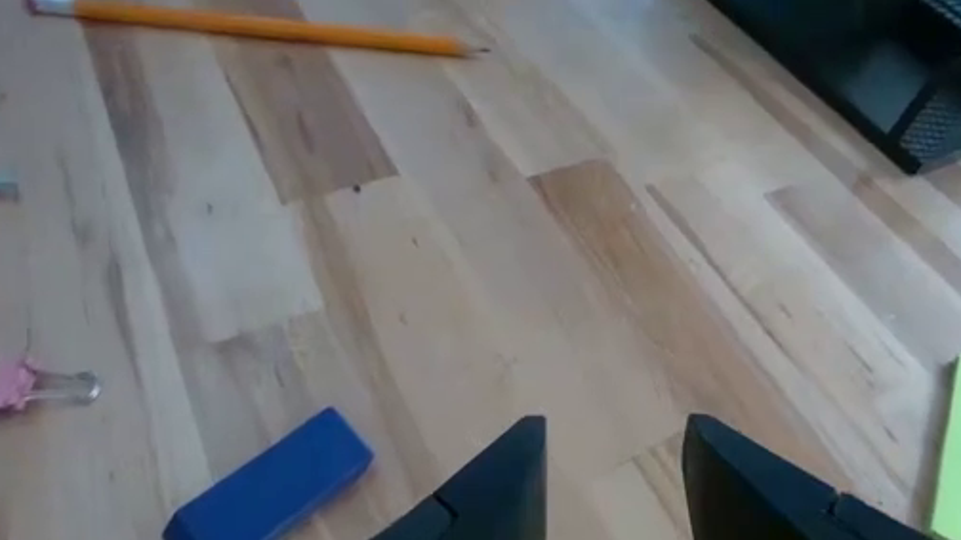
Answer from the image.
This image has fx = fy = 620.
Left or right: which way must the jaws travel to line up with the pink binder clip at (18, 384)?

Left

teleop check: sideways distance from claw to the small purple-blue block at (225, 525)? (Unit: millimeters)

93 millimeters left

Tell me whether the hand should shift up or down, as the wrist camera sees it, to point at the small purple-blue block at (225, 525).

Down

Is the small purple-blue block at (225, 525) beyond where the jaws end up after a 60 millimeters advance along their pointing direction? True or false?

False

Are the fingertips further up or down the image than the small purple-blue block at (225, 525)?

Up

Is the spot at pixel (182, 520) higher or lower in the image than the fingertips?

Lower

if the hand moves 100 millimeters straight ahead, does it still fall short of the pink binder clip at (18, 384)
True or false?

False

